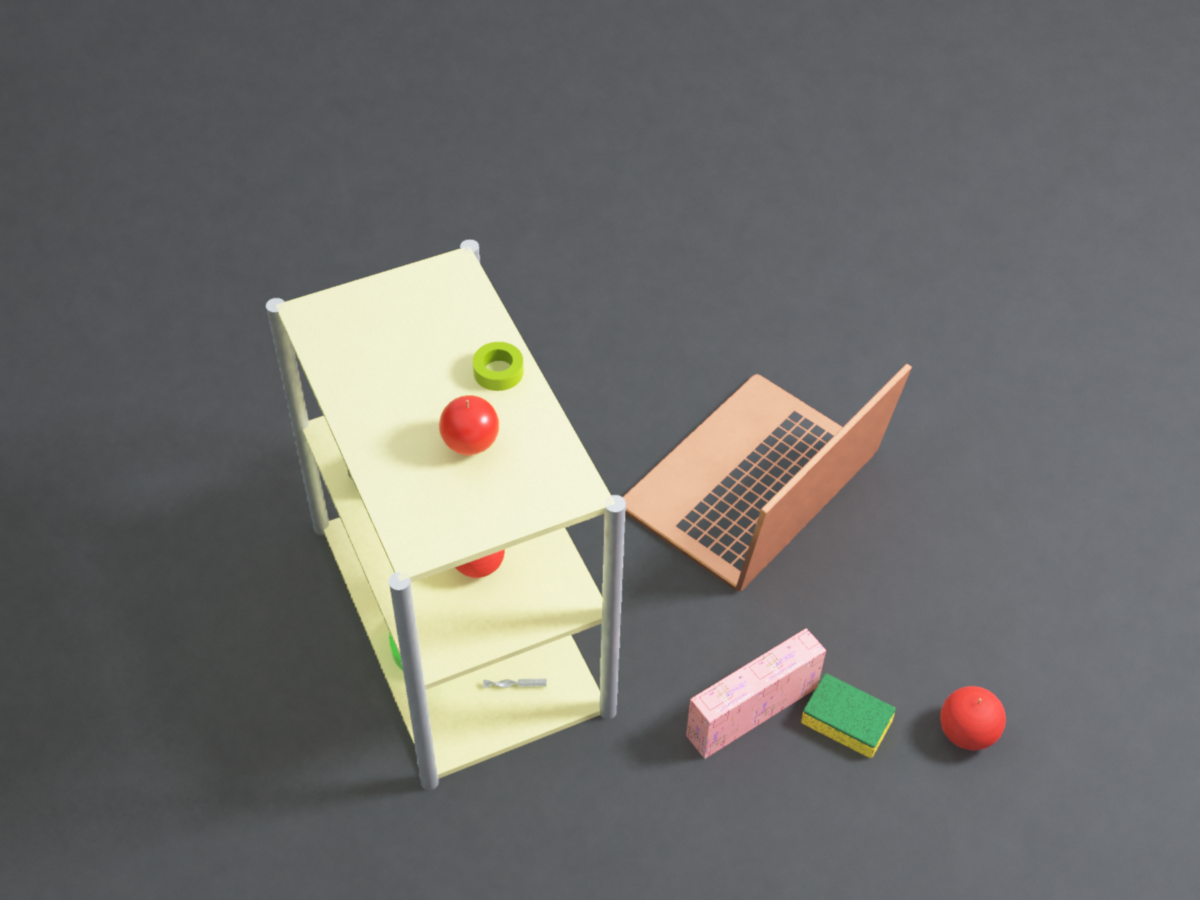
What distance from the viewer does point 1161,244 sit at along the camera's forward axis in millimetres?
2500

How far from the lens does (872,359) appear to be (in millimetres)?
2346

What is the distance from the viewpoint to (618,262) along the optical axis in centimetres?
246.1

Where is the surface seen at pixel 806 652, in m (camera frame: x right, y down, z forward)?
(0.246, 0.241, 1.937)

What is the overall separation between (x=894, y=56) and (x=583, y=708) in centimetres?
137.1

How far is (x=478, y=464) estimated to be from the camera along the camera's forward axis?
1677 millimetres

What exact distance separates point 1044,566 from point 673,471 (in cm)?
50.3

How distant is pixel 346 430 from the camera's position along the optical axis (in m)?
1.702

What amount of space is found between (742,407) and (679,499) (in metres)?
0.186

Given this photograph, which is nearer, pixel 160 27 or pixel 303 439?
pixel 303 439

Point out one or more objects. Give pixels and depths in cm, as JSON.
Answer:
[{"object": "box", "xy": [754, 693], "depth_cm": 190.1}, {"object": "laptop", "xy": [749, 470], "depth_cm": 220.3}]

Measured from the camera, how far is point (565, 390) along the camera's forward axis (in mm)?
2302

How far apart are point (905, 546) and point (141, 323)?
3.736 feet

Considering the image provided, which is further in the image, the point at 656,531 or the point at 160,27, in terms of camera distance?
the point at 160,27

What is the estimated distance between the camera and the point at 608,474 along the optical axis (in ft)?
7.253

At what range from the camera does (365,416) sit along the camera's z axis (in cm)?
171.4

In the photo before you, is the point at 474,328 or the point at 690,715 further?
the point at 690,715

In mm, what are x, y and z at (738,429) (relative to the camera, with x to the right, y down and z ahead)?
(191, -28, 2247)
